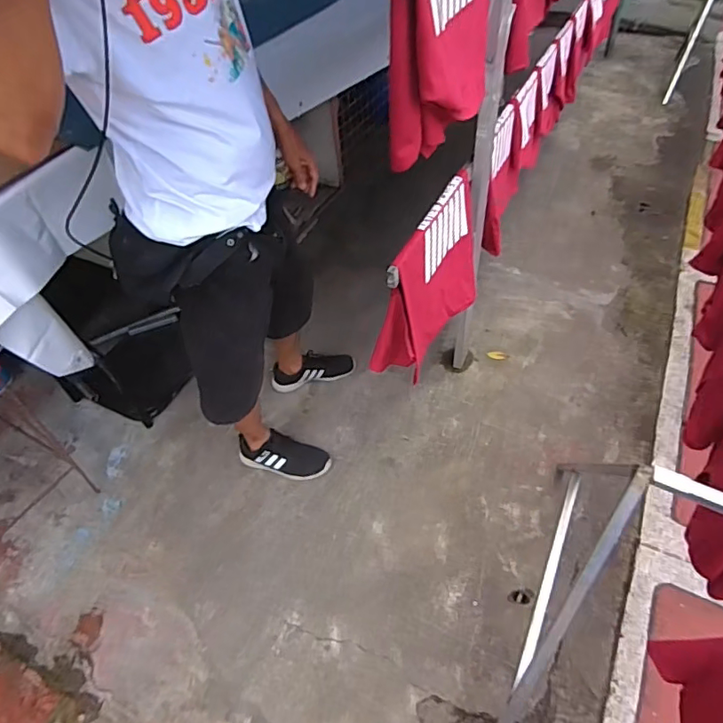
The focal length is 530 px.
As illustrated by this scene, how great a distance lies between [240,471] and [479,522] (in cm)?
68.3

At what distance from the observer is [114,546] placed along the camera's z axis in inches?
56.31

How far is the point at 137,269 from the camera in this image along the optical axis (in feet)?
3.136

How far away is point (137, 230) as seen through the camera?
0.916 metres

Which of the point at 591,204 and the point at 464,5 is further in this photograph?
the point at 591,204

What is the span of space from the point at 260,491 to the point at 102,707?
57.7cm

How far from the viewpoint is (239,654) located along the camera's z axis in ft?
4.042

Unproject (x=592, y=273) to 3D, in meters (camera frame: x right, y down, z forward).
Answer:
(0.879, -0.340, 2.011)

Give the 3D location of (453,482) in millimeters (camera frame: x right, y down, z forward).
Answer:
(254, 333, 1483)

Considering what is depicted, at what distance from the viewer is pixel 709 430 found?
40.79 inches

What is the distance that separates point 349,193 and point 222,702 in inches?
74.87

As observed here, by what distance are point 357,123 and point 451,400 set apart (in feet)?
4.166

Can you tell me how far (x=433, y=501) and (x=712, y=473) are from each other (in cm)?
67.9

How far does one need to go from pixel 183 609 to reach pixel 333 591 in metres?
0.364

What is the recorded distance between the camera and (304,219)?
7.062 feet

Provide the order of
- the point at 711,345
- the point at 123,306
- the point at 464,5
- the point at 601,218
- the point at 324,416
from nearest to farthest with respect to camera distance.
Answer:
the point at 464,5, the point at 711,345, the point at 324,416, the point at 123,306, the point at 601,218

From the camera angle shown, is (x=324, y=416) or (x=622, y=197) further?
(x=622, y=197)

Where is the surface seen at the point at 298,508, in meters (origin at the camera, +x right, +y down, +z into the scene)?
(-0.172, 0.399, 1.468)

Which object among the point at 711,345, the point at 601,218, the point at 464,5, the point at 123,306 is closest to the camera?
the point at 464,5

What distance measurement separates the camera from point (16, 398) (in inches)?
68.62

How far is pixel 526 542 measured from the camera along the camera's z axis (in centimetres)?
135.8

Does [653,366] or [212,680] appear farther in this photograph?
[653,366]

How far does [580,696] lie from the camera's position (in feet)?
3.748
